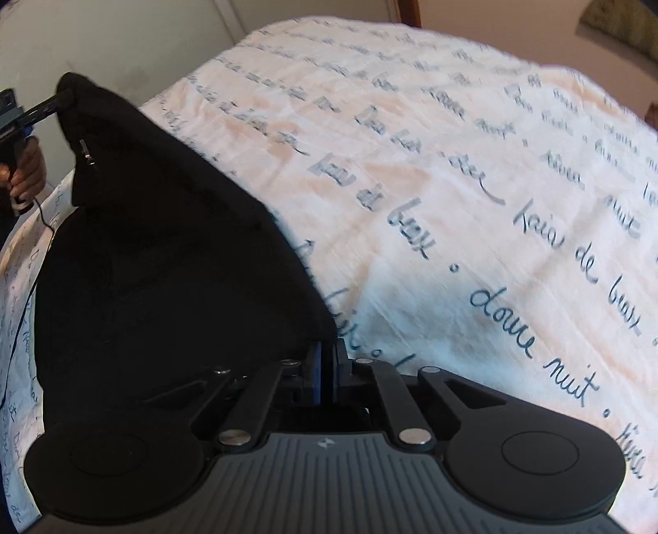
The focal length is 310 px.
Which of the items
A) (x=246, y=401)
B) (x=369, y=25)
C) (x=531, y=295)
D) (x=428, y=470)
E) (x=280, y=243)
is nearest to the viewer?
(x=428, y=470)

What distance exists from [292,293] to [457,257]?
0.093 meters

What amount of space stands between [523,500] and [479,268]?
0.138 m

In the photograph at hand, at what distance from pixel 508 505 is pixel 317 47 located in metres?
0.493

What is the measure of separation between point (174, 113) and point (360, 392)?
456 mm

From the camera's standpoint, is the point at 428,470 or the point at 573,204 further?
the point at 573,204

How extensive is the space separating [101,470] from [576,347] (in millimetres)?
191

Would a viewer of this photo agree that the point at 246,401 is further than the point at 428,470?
Yes

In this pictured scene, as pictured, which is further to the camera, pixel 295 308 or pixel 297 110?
pixel 297 110

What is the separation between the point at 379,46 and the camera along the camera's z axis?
0.318 metres

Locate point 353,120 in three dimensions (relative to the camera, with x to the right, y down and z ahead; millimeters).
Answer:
(23, -134, 241)

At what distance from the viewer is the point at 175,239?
0.634 ft

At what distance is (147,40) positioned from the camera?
55.2cm

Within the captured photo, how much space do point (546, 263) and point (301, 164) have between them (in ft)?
0.613

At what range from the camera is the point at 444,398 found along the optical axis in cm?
6.9

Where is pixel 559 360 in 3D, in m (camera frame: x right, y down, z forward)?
(0.118, 0.043, 0.120)

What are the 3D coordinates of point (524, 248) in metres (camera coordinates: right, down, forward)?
(0.115, -0.016, 0.152)

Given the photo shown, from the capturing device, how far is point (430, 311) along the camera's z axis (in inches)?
5.99

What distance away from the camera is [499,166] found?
182 mm

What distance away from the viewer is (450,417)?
63 mm

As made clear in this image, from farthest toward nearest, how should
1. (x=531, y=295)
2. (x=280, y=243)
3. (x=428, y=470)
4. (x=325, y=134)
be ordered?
(x=325, y=134)
(x=280, y=243)
(x=531, y=295)
(x=428, y=470)

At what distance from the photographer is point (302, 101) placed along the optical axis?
28.1 centimetres

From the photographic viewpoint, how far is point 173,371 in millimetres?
150
